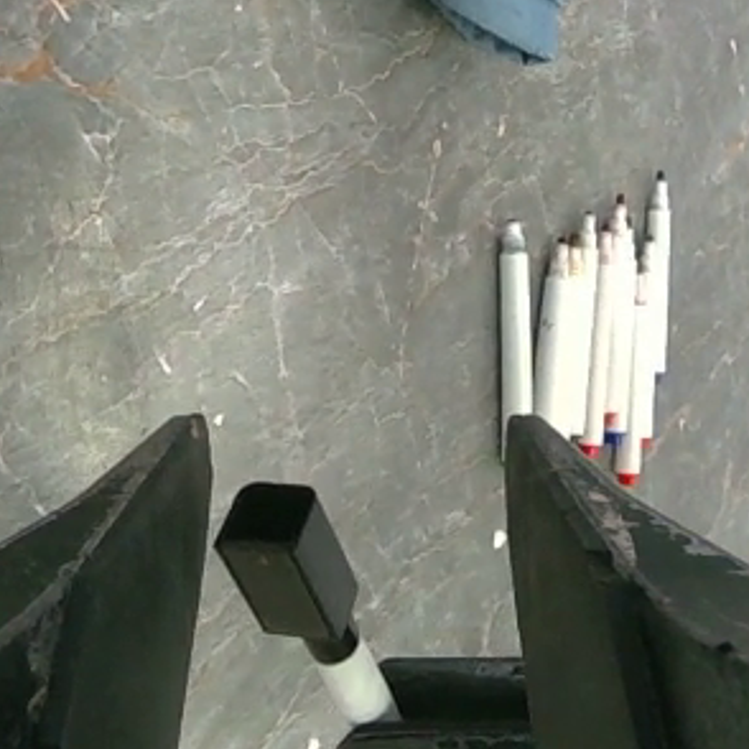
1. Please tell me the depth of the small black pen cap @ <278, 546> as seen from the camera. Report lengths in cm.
The small black pen cap @ <278, 546> lies at roughly 13.6 cm from the camera.
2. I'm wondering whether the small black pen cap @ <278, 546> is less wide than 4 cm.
yep
